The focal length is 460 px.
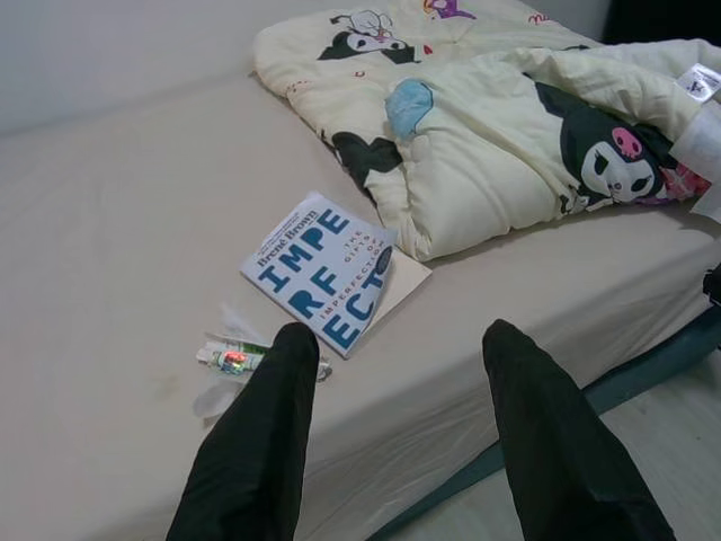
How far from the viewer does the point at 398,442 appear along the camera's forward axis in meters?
0.47

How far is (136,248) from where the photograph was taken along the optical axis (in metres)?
0.64

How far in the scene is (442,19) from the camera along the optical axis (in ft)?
3.20

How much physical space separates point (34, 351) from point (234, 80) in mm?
672

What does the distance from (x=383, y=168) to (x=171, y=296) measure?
317 millimetres

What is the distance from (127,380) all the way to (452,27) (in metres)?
0.89

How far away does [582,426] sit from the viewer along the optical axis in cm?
7.0

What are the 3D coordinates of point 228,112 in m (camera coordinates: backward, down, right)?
(-0.878, -0.300, -0.258)

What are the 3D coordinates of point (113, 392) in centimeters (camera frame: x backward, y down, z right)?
(-47.1, 12.8, -25.7)

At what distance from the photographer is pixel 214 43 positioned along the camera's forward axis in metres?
0.94

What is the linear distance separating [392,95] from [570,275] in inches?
12.68

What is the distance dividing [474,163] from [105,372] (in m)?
0.46

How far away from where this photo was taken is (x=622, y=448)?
6.9 cm

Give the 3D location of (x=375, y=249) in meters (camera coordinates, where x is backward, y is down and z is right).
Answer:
(-0.522, -0.021, 0.015)

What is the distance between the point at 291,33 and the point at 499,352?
38.81 inches

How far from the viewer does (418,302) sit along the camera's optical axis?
50.6 cm

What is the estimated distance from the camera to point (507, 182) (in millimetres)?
506

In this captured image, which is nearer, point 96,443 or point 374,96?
point 96,443

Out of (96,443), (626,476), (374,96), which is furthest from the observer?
(374,96)

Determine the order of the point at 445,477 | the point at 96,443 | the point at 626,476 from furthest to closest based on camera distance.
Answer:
the point at 445,477, the point at 96,443, the point at 626,476

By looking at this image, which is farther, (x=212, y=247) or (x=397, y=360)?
(x=212, y=247)

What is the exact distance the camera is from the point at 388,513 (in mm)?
515

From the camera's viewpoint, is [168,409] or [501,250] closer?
[168,409]
